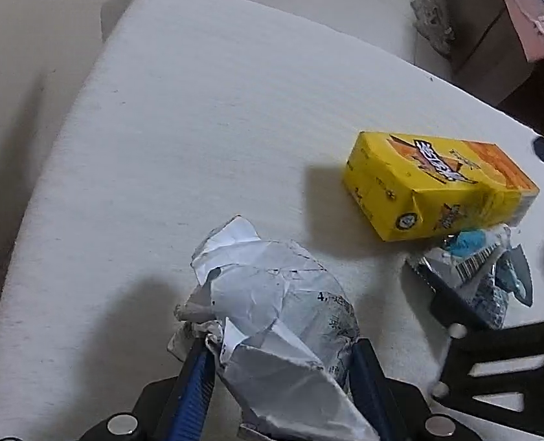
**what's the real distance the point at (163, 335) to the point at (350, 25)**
122.6cm

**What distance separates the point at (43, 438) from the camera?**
12.9cm

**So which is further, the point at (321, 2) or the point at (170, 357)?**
The point at (321, 2)

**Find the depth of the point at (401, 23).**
127.5cm

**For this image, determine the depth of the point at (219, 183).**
20.9cm

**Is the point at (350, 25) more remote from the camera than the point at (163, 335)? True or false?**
True

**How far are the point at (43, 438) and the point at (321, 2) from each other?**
132.7cm

